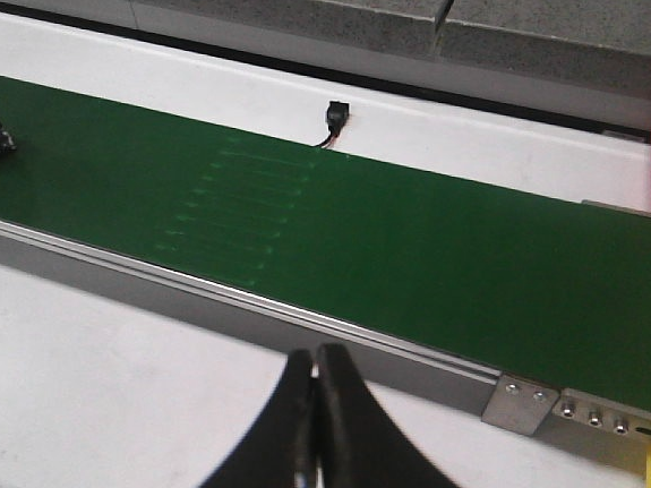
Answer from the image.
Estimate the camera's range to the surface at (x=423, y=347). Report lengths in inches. Looks like 13.4 inches.
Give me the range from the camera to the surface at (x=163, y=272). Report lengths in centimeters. I'd estimate 38.1 centimeters.
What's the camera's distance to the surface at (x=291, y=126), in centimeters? 57.5 centimeters from the camera.
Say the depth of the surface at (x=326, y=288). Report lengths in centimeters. About 36.6 centimeters from the camera.
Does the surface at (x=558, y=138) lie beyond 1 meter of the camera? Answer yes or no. No.
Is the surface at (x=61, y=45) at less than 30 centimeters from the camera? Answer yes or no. No.
